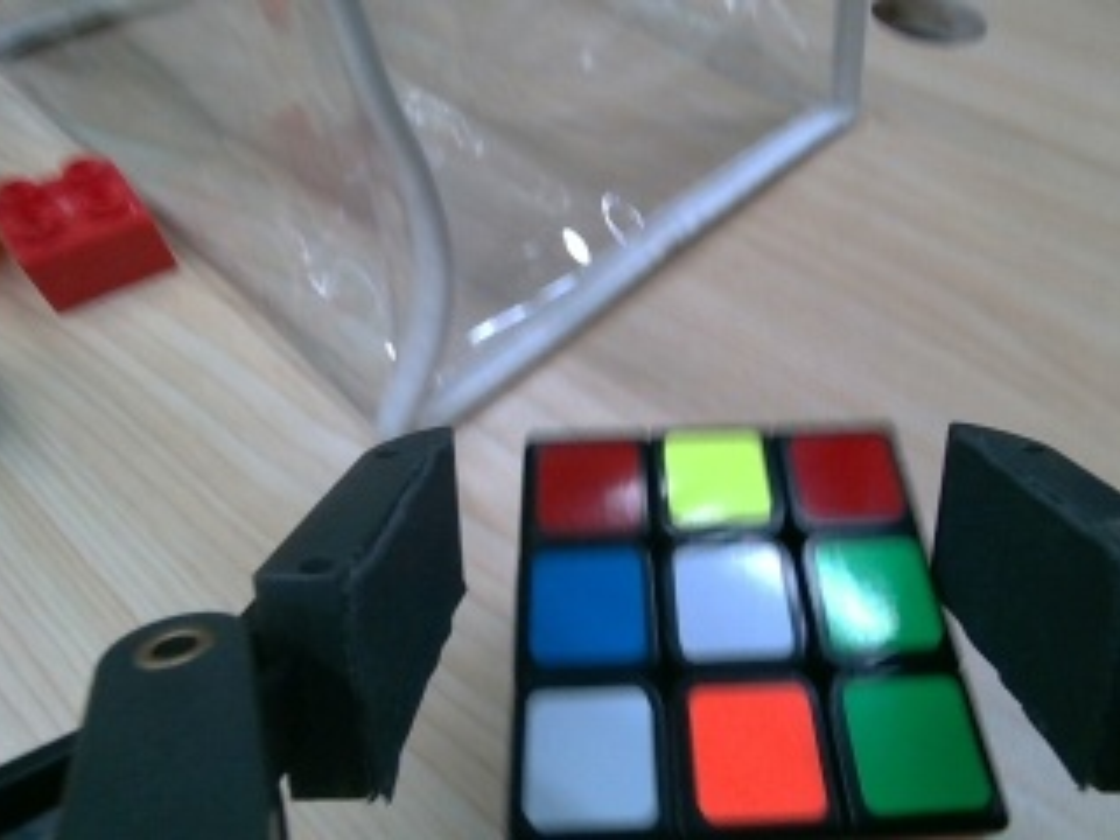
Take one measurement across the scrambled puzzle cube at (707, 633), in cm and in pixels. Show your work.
True size: about 5.0 cm
Edges: (516, 633), (946, 633)
Size in pixels = 946 - 516 = 430 px
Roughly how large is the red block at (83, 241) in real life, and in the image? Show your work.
True size: about 3.4 cm
Edges: (56, 175), (104, 292)
Size in pixels = sqrt((104 - 56)^2 + (292 - 175)^2) = 126 px
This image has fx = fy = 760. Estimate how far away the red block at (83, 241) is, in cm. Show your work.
Depth = focal length * true size / size in pixels = 760 * 3.4 / 126 = 20.5 cm
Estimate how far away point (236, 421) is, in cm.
18.0
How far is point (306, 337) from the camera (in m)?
0.196
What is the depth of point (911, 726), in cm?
8.6
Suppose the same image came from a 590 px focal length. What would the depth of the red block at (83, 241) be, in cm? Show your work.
Depth = focal length * true size / size in pixels = 590 * 3.4 / 126 = 15.9 cm
